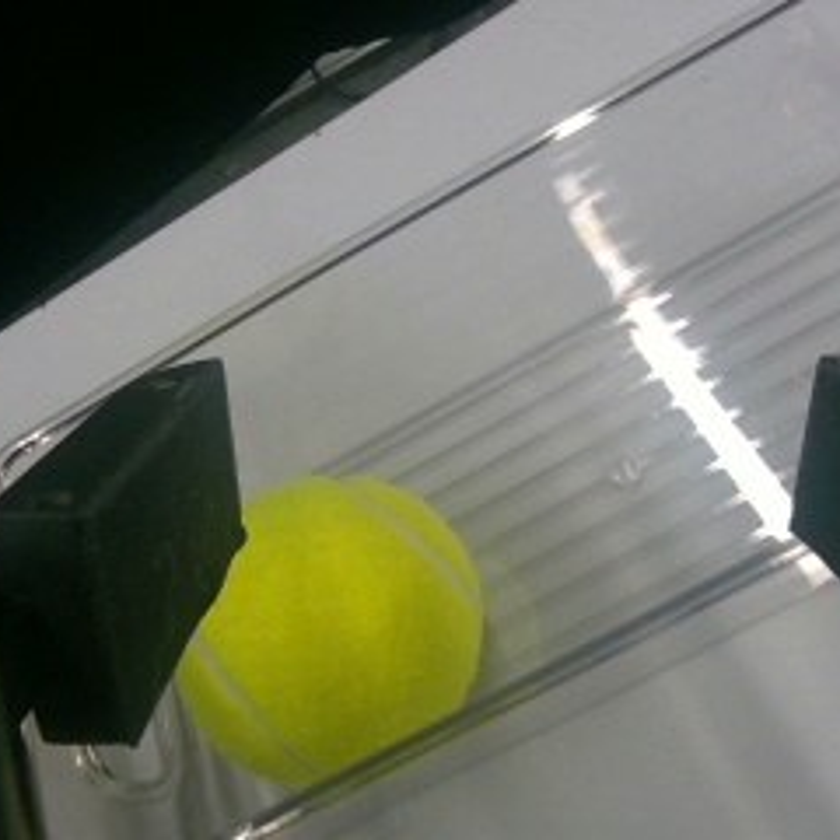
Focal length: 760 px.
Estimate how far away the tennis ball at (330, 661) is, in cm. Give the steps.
Actual size ≈ 6.5 cm
Edges: (281, 780), (401, 492)
Apparent size = √((401 - 281)² + (780 - 492)²) = 312 px
Distance = focal length × actual size / apparent size = 760 × 6.5 / 312 = 15.8 cm
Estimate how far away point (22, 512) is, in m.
0.067
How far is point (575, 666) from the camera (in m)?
0.189
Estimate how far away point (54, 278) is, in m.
1.205
